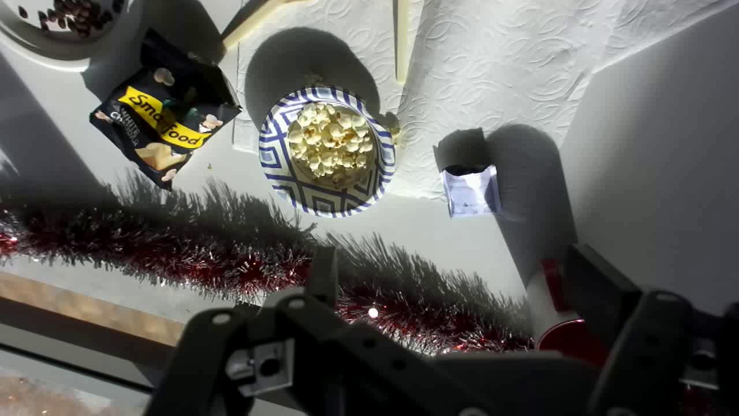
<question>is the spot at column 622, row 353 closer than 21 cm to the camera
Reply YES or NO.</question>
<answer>YES</answer>
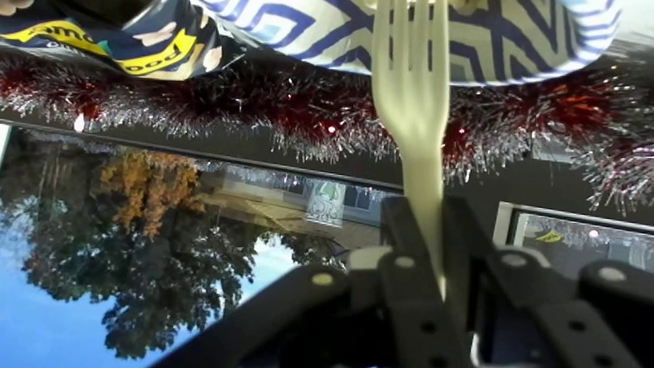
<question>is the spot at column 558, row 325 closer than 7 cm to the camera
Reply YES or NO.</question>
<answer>NO</answer>
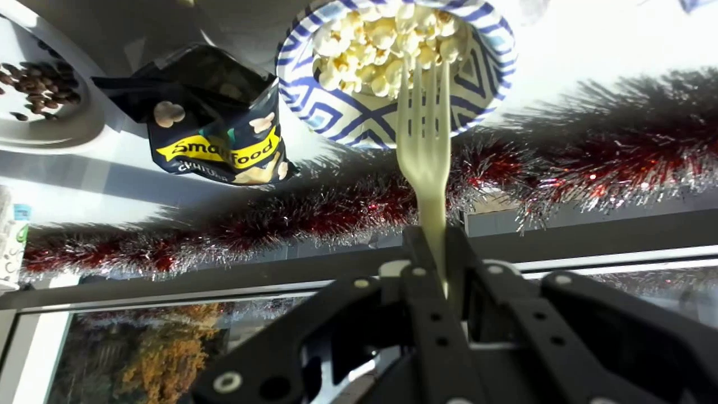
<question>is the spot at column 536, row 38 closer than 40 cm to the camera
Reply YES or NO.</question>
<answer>YES</answer>
